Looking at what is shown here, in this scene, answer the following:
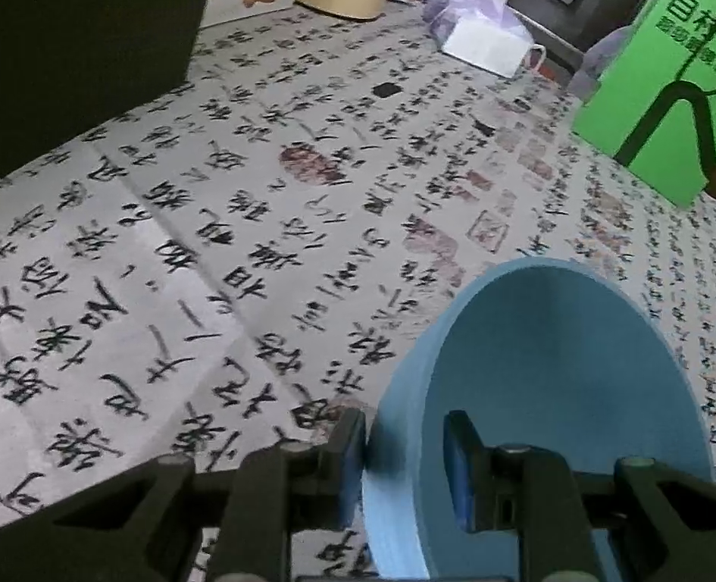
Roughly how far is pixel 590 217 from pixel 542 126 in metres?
0.156

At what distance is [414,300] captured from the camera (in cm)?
33.1

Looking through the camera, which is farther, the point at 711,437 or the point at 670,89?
the point at 670,89

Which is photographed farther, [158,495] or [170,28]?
[170,28]

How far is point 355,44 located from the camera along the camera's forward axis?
0.556m

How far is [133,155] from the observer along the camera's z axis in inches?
12.64

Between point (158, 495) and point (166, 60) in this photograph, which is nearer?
point (158, 495)

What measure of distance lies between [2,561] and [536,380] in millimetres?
190

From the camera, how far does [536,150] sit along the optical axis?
1.804 feet

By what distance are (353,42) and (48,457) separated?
1.650 feet

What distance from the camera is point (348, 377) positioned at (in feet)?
0.905

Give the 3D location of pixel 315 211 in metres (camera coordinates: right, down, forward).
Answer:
(-0.027, -0.050, 0.350)

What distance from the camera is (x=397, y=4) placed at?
0.718m

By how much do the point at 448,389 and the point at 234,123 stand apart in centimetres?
27.1

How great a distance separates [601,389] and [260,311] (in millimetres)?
166

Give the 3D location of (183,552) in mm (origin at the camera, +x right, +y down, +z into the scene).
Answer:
(-29, 42, 81)

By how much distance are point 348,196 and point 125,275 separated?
164 mm

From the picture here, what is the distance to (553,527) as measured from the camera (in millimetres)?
71

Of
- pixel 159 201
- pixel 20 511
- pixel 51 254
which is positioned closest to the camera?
pixel 20 511

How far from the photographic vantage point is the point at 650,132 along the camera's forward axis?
59.7 centimetres

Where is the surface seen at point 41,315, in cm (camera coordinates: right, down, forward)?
(-14.5, 1.2, 23.1)

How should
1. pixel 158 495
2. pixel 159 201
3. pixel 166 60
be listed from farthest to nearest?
pixel 166 60 → pixel 159 201 → pixel 158 495

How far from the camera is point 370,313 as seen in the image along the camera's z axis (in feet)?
1.018
